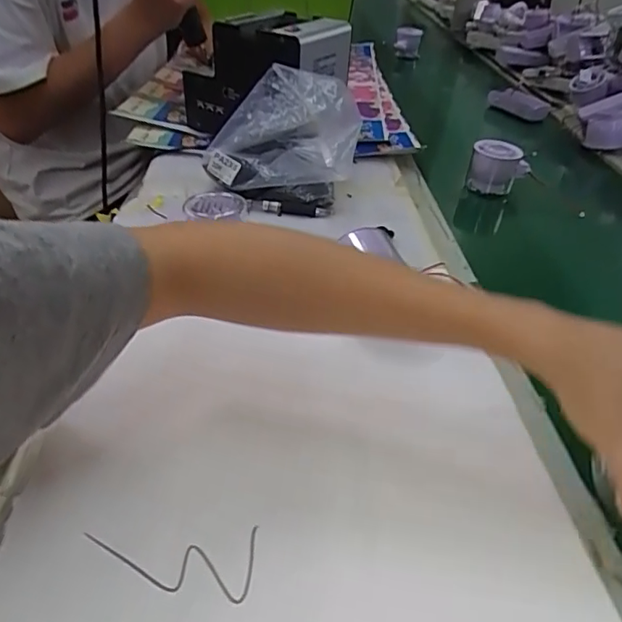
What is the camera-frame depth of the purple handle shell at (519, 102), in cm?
98.3
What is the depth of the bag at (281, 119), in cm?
59.3
